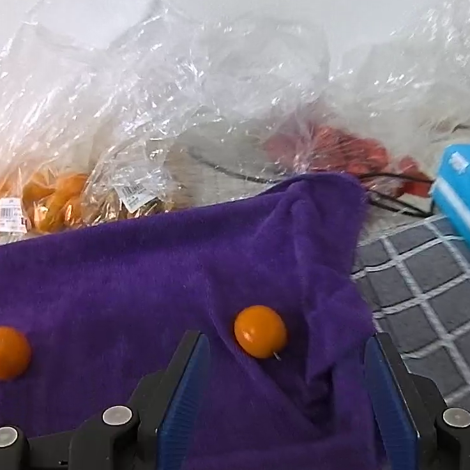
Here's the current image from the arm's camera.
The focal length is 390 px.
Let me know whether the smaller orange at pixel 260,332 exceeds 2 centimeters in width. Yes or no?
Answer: yes
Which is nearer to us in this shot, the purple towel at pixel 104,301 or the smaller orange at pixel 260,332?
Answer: the smaller orange
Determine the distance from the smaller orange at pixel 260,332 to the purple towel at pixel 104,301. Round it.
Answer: 14 centimeters
